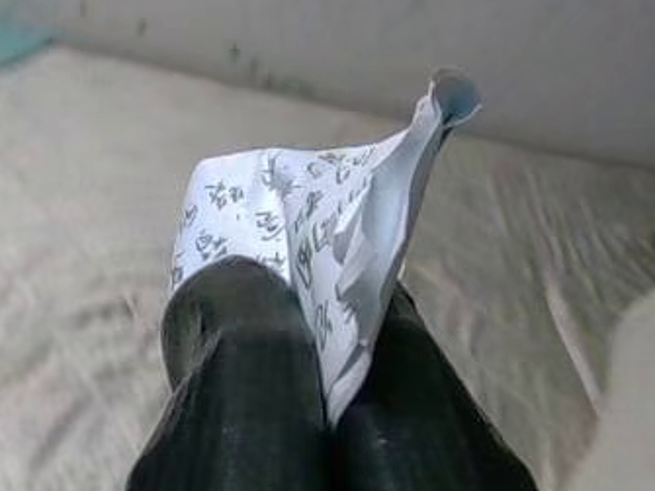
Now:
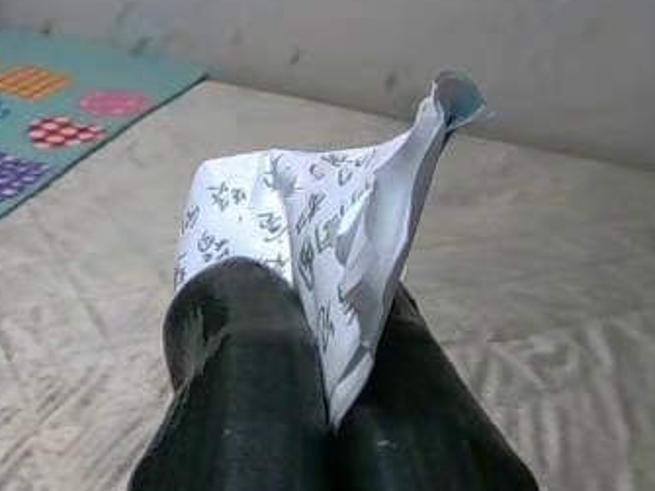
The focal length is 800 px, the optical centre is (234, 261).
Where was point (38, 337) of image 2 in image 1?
out of view
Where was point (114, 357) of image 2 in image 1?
out of view
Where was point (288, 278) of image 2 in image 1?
moved
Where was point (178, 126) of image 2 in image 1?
[16, 88]
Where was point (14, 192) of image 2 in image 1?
out of view
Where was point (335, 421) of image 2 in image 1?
on the gripper
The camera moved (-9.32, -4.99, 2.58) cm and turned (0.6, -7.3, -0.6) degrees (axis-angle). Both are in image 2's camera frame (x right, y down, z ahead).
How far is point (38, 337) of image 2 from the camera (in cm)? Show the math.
Match in image 1: out of view, so can't triangulate
Estimated depth ≈ 80.3 cm
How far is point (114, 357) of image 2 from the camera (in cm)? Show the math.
Match in image 1: out of view, so can't triangulate
Estimated depth ≈ 78.4 cm
